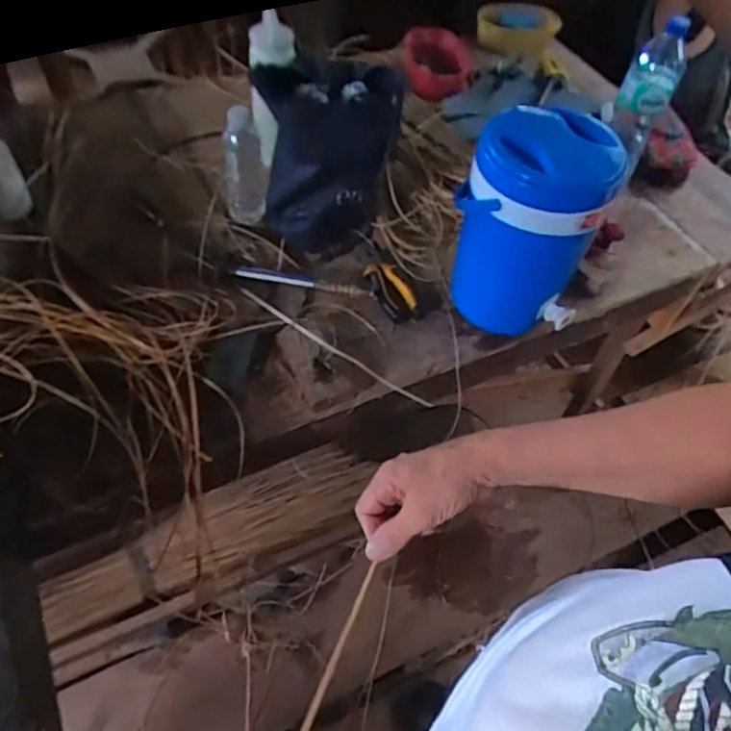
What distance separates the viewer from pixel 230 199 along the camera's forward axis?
3.036ft

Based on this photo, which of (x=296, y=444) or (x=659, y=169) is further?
(x=659, y=169)

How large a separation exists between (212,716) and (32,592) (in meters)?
0.721

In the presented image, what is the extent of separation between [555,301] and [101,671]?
105.1 centimetres

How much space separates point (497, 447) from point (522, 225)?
11.90 inches

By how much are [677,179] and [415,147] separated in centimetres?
45.4

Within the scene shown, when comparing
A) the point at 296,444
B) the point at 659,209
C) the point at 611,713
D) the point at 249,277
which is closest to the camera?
the point at 611,713

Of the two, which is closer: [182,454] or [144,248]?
[182,454]

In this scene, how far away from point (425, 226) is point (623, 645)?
75.2 centimetres

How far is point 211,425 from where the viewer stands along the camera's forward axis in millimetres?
727

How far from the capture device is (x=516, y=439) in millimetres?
477

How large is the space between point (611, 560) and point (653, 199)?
2.525ft

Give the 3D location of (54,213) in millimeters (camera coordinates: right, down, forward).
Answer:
(-484, -237, 929)

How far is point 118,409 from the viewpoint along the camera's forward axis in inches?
27.93

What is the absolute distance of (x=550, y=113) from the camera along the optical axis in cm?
74.2

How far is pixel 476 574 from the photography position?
1.266 meters

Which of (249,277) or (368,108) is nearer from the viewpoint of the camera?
(368,108)

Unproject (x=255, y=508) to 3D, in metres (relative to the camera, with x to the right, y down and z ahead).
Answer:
(-0.231, 0.299, 1.251)

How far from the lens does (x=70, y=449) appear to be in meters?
0.786

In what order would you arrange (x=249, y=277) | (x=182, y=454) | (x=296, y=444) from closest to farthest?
(x=182, y=454), (x=296, y=444), (x=249, y=277)

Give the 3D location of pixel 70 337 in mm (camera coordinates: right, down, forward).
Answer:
(-345, -33, 700)

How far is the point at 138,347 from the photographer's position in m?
0.716

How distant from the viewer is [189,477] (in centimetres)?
70.5
